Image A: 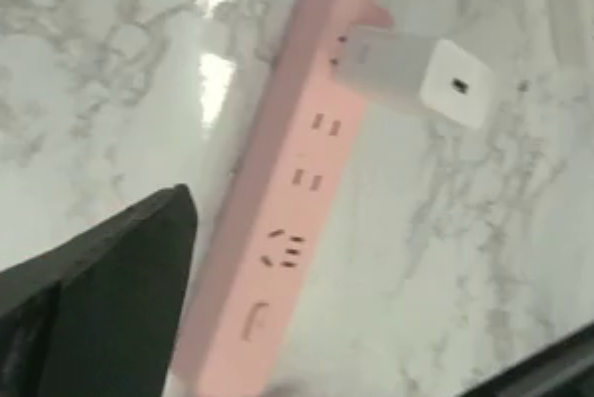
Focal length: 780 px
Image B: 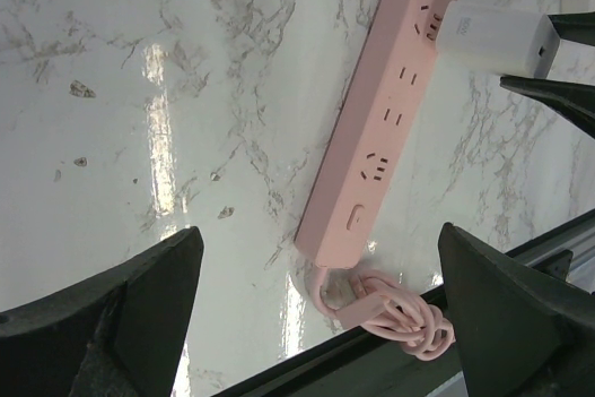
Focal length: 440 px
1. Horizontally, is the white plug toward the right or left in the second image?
right
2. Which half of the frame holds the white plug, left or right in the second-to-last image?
right
